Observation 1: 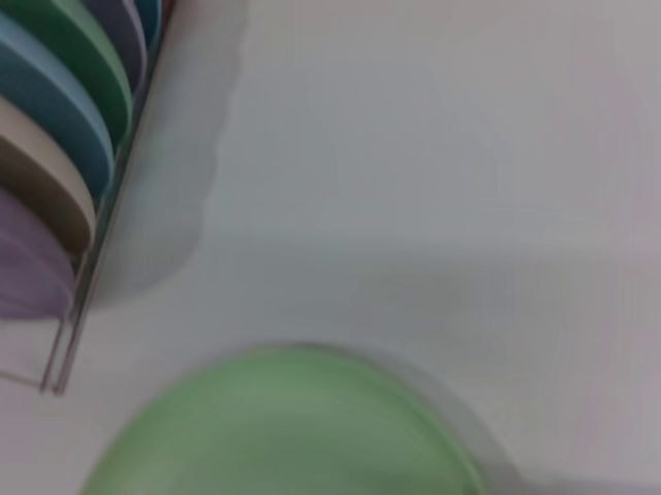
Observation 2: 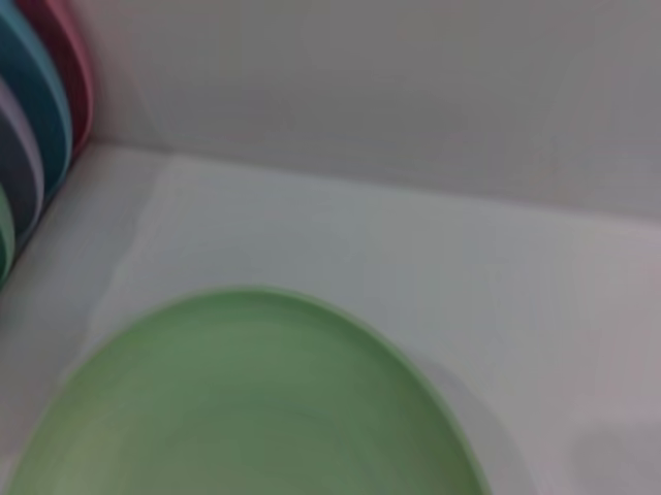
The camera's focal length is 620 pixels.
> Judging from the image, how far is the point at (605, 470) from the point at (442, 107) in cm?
20.3 centimeters
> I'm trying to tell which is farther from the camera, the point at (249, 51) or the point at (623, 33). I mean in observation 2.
The point at (249, 51)
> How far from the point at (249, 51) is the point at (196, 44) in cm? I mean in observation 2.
3.2 centimeters
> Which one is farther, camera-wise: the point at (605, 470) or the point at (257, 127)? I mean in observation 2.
The point at (257, 127)
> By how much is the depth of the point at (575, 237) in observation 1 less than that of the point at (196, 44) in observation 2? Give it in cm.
6.0 centimeters
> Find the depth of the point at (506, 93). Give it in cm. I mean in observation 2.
32.8 centimeters
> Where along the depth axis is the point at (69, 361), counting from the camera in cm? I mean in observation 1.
33.2 centimeters
